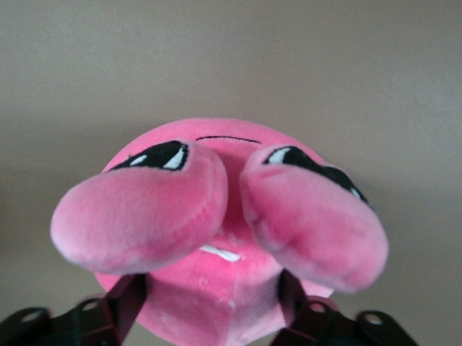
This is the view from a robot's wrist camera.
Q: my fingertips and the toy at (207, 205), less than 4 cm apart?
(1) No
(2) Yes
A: (1) No
